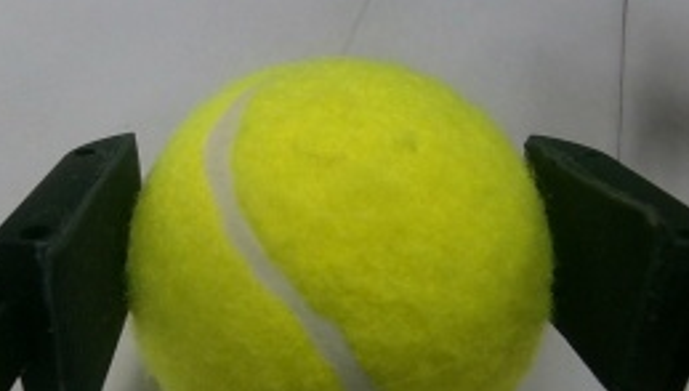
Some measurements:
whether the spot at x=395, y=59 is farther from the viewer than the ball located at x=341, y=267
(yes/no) yes
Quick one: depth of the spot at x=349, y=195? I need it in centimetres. 7.0 centimeters
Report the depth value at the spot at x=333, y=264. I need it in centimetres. 6.8 centimeters
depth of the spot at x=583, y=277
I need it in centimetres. 8.8 centimeters
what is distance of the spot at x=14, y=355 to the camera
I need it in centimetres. 6.8 centimeters
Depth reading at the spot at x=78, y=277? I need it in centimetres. 7.4 centimeters
